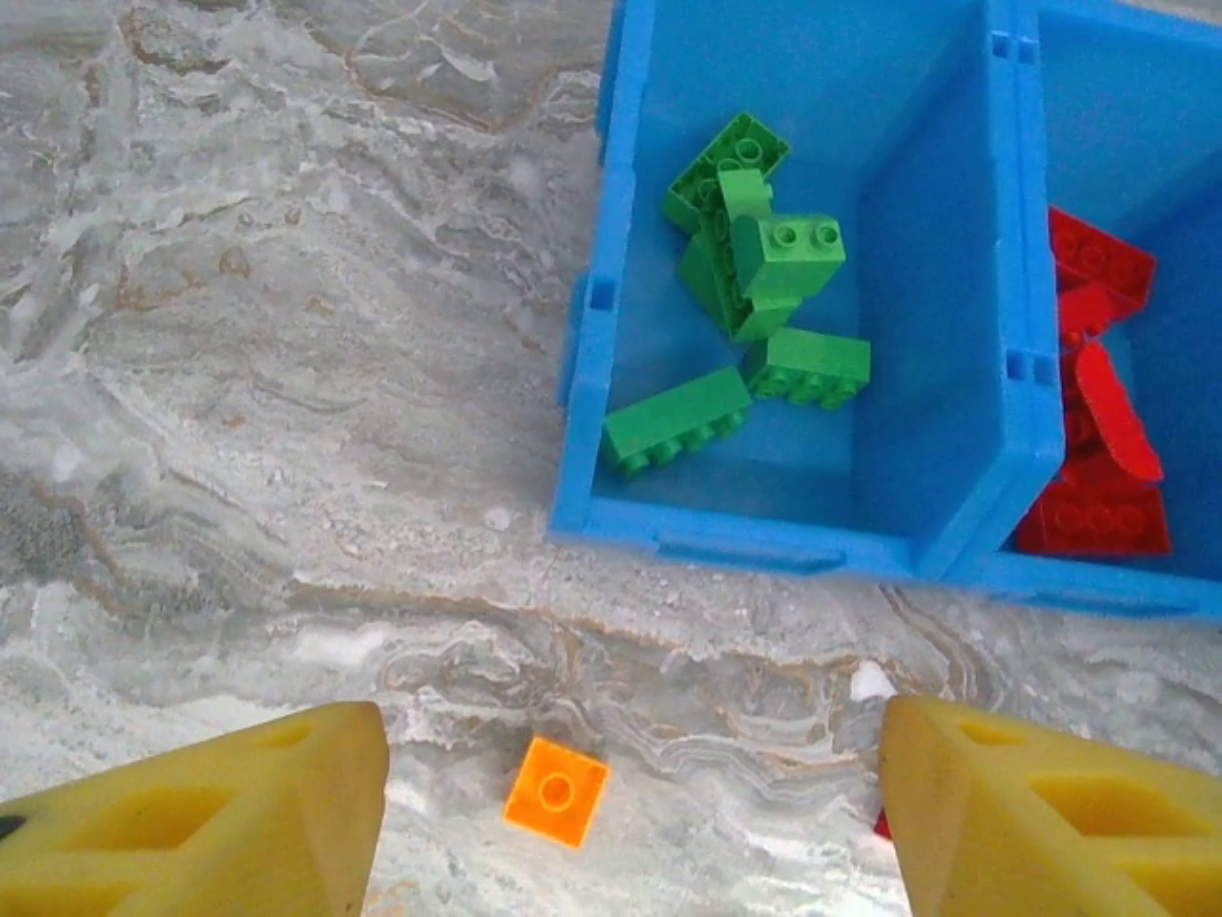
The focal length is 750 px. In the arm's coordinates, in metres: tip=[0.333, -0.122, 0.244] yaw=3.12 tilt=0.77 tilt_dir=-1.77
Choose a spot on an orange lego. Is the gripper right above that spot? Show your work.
Orange lego: at (558, 788)
Where the gripper would land: (539, 712)
Error right in the picture ≈ 0.007 m
Error up in the picture ≈ -0.027 m
Picture right, in the arm's axes = (cos(yaw), sin(yaw)) = (cos(3.12), sin(3.12)) = (-1.000, 0.022)
Picture up, in the arm's axes = (-sin(yaw), cos(yaw)) = (-0.022, -1.000)
Move = error right × picture right + error up × picture up = 0.007 × (-1.000, 0.022) + (-0.027) × (-0.022, -1.000) = (-0.006, 0.027) m
Target = tip + move = (0.333, -0.122) + (-0.006, 0.027) = (0.327, -0.095) m
Length of the move = √((-0.006)² + 0.027²) = 0.028 m
Lined up (within 0.02 m)? 0.028 ≥ 0.02, so no
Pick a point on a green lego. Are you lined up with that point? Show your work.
Green lego: at (808, 367)
Where the gripper would land: (539, 712)
Error right in the picture ≈ 0.109 m
Error up in the picture ≈ 0.142 m
Picture right, in the arm's axes = (cos(yaw), sin(yaw)) = (cos(3.12), sin(3.12)) = (-1.000, 0.022)
Picture up, in the arm's axes = (-sin(yaw), cos(yaw)) = (-0.022, -1.000)
Move = error right × picture right + error up × picture up = 0.109 × (-1.000, 0.022) + 0.142 × (-0.022, -1.000) = (-0.112, -0.140) m
Target = tip + move = (0.333, -0.122) + (-0.112, -0.140) = (0.221, -0.262) m
Length of the move = √((-0.112)² + (-0.140)²) = 0.179 m
Lined up (within 0.02 m)? 0.179 ≥ 0.02, so no
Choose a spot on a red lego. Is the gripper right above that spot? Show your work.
Red lego: at (1093, 256)
Where the gripper would land: (539, 712)
Error right in the picture ≈ 0.272 m
Error up in the picture ≈ 0.220 m
Picture right, in the arm's axes = (cos(yaw), sin(yaw)) = (cos(3.12), sin(3.12)) = (-1.000, 0.022)
Picture up, in the arm's axes = (-sin(yaw), cos(yaw)) = (-0.022, -1.000)
Move = error right × picture right + error up × picture up = 0.272 × (-1.000, 0.022) + 0.220 × (-0.022, -1.000) = (-0.277, -0.214) m
Target = tip + move = (0.333, -0.122) + (-0.277, -0.214) = (0.056, -0.336) m
Length of the move = √((-0.277)² + (-0.214)²) = 0.350 m
Lined up (within 0.02 m)? 0.350 ≥ 0.02, so no
